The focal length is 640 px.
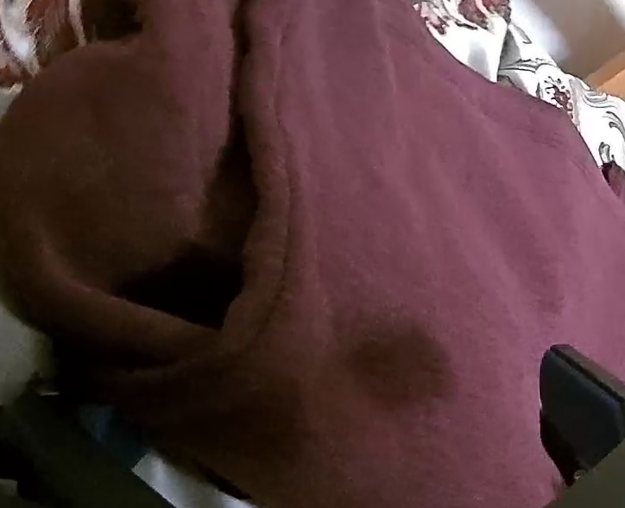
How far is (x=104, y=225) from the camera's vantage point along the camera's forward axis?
0.12m

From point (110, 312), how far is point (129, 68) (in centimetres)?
5.3

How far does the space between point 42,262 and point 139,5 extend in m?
0.07

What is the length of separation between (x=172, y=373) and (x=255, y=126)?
6.1 centimetres

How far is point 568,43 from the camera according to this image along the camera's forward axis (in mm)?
507

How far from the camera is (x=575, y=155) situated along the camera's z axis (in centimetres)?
30.8

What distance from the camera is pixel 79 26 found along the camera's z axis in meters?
0.15

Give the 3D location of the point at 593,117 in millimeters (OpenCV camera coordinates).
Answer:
(214, -102, 452)

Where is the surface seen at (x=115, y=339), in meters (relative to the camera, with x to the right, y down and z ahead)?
(-0.038, 0.017, 0.118)

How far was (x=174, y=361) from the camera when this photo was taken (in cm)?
11.9

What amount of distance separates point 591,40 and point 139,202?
1.625 feet

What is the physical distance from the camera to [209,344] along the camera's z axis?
119 millimetres

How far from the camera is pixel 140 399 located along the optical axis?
4.81 inches

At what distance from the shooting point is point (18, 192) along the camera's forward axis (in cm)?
12.0

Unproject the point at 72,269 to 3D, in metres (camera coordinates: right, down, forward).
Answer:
(-0.048, 0.004, 0.123)

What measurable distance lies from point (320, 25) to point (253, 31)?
0.089 ft

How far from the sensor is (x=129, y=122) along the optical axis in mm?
129
